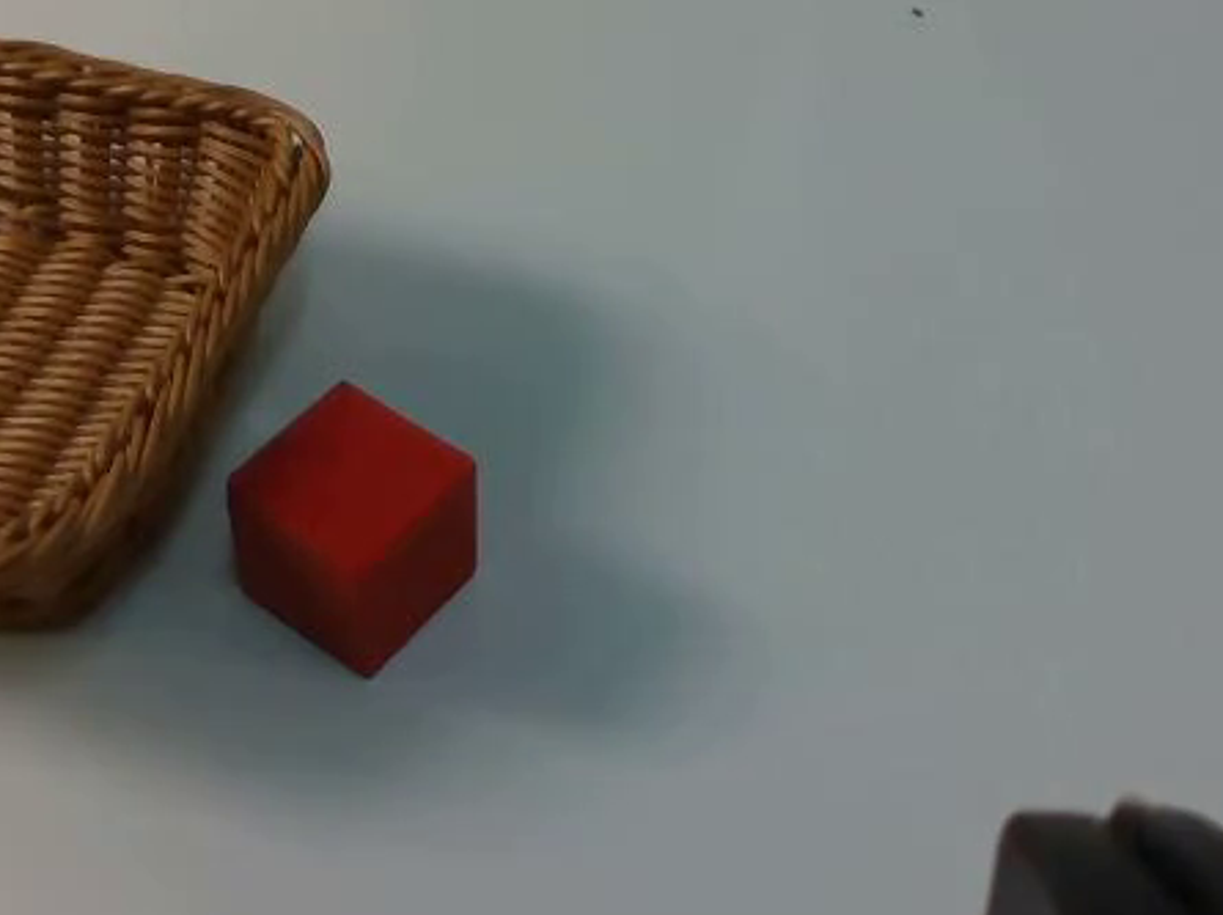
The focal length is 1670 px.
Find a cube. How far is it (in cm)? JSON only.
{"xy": [355, 526], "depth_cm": 43.2}
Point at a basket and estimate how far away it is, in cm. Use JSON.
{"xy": [9, 111], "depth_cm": 54.4}
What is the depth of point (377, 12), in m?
0.67
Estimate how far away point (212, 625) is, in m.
0.47
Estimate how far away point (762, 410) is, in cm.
52.1
